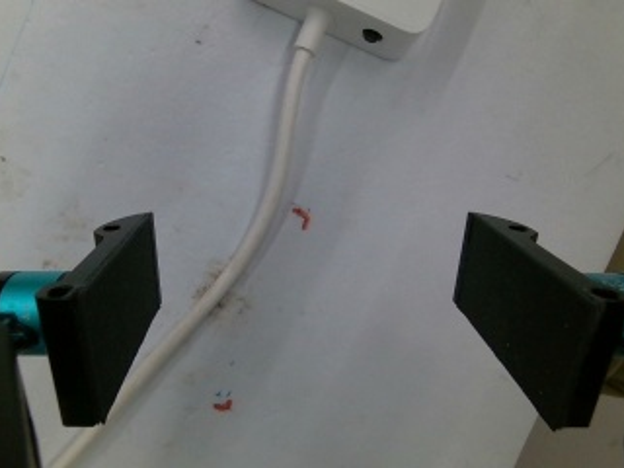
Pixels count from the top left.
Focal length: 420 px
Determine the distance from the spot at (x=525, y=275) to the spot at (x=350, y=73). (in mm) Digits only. 139
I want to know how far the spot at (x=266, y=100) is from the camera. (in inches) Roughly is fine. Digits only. 8
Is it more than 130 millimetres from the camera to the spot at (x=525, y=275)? Nope.
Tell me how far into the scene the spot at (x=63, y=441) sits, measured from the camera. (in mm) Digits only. 190
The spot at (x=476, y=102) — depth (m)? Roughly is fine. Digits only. 0.21
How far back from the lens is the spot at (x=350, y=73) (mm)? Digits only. 198
